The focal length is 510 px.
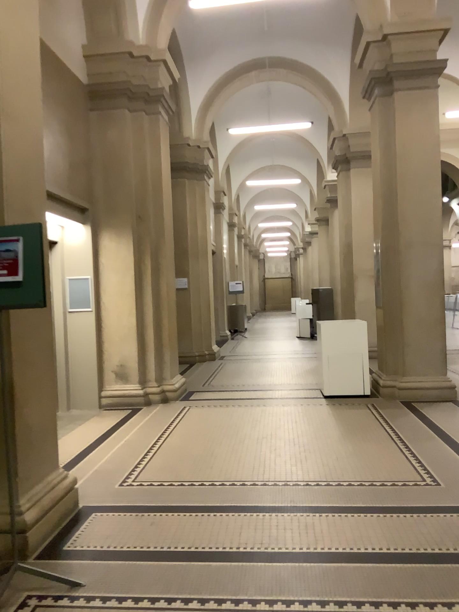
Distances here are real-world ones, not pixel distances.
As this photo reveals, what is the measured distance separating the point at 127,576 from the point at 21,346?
4.57 ft

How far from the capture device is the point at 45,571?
260 cm

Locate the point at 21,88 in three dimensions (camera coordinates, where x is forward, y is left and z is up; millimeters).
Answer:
(2982, 1228, 1268)

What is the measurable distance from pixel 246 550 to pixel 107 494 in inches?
51.1

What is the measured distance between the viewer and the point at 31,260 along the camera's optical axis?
2402 millimetres

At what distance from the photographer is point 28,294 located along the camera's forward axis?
2422 millimetres

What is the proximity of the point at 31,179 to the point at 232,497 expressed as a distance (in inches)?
98.2

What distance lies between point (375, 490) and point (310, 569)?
1.14m

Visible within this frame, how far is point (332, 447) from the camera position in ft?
14.7

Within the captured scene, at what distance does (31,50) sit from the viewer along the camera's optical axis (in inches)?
121

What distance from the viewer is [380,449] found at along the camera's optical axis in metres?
4.36

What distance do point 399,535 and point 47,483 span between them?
85.7 inches

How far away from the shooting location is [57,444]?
3596mm

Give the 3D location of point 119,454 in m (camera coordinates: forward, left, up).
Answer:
(4.56, 1.00, -1.35)

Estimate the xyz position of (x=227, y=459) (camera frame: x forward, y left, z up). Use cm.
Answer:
(432, 3, -132)

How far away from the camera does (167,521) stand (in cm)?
323

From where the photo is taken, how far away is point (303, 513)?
3268mm
